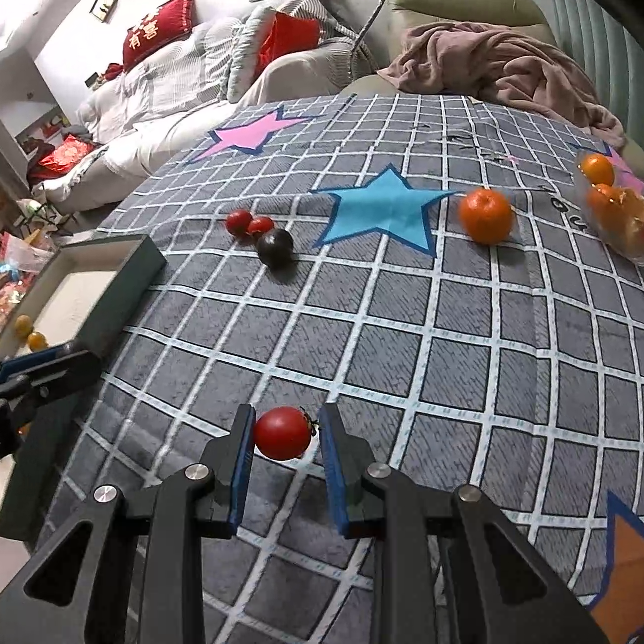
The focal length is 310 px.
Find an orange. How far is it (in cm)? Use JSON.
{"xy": [485, 211], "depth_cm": 15.1}
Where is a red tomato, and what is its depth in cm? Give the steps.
Pixel: (283, 431)
Edges: (282, 406), (282, 460)
Span in pixels = 460 - 406 = 54 px
True span ≈ 2.0 cm
Distance = focal length * true span / span in pixels = 310 * 2.0 / 54 = 11.5 cm
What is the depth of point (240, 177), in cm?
31.5
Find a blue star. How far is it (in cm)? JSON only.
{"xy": [385, 204], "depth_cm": 20.9}
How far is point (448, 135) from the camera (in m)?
0.26
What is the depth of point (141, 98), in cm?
144.0
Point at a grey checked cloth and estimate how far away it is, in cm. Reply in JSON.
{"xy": [526, 369], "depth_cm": 12.1}
